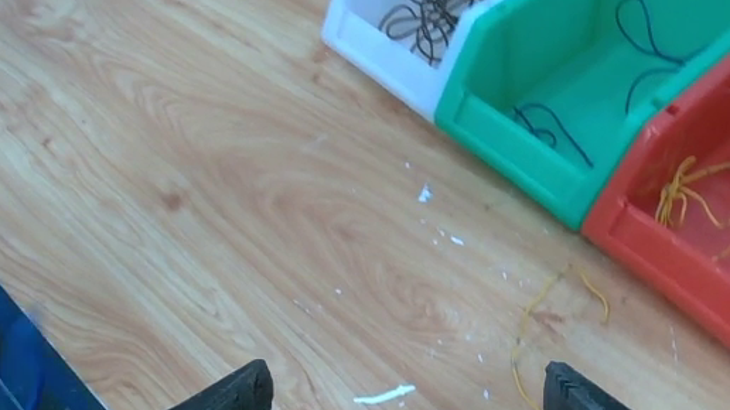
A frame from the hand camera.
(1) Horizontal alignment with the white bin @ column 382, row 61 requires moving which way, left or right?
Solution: Left
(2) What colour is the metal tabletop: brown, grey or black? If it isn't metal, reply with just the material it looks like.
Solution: Wood
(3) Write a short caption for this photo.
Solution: Colourful bins holding cords on a table
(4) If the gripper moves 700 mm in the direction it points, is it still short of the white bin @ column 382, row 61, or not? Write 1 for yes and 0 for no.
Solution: 0
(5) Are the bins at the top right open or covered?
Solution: They are open at the top, with no lids on them.
